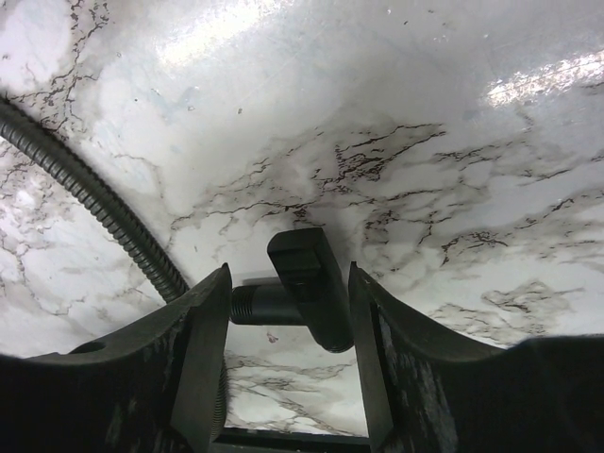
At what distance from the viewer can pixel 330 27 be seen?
0.385ft

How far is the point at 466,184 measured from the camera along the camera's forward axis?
135mm

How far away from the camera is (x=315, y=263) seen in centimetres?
14.8

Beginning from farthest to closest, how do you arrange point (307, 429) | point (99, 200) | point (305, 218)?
point (307, 429) → point (99, 200) → point (305, 218)

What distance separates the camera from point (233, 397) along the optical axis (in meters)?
0.281

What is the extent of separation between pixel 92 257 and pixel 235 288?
10.0cm

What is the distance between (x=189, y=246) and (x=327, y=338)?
8.5 centimetres

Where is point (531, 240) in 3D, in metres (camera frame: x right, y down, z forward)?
(0.087, 0.004, 0.140)

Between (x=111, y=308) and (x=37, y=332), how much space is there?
0.115m

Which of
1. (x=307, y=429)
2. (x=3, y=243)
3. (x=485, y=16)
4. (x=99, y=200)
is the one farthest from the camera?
(x=307, y=429)

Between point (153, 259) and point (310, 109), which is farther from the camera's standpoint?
point (153, 259)

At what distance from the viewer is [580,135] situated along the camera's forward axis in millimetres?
115

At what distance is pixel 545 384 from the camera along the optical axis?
3.3 centimetres

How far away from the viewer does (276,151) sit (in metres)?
0.148

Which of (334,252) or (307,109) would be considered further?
(334,252)

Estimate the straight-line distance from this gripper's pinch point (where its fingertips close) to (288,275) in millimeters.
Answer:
6

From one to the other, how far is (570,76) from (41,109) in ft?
0.685

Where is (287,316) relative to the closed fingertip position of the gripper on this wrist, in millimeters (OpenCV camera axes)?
(-2, 22, 28)

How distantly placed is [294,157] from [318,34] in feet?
0.149

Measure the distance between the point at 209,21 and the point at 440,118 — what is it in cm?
8.5

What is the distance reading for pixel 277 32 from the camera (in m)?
0.122

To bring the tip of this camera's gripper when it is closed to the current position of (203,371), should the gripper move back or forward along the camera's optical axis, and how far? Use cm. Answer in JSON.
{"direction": "back", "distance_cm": 4.2}

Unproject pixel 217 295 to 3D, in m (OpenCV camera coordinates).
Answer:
(-0.029, 0.023, 0.124)

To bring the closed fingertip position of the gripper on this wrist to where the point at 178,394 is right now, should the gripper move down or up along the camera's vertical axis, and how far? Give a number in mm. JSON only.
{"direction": "down", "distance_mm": 19}

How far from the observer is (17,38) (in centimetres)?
15.0

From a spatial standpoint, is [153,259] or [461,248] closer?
[461,248]

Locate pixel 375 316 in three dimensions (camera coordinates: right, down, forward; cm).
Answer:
(1.8, 2.3, 9.5)
